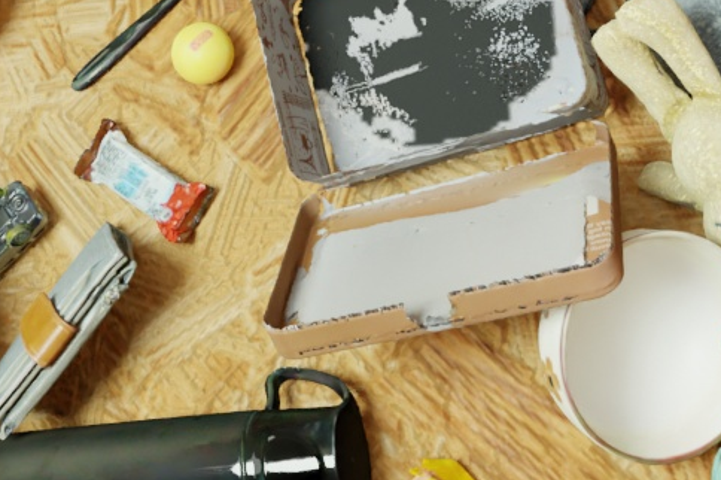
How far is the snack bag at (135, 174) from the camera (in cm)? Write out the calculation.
Edges: (89, 146), (199, 222)
Physical span ≈ 8.6 cm
Apparent span = √((199 − 89)² + (222 − 146)²) = 134 px
Focal length ≈ 1370 px
Distance from the camera = focal length × physical span ÷ apparent span = 1370 × 8.6 ÷ 134 = 87.9 cm
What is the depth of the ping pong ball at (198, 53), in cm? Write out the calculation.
Edges: (170, 53), (235, 53)
Physical span ≈ 4.2 cm
Apparent span = 235 − 170 = 65 px
Distance from the camera = focal length × physical span ÷ apparent span = 1370 × 4.2 ÷ 65 = 88.5 cm
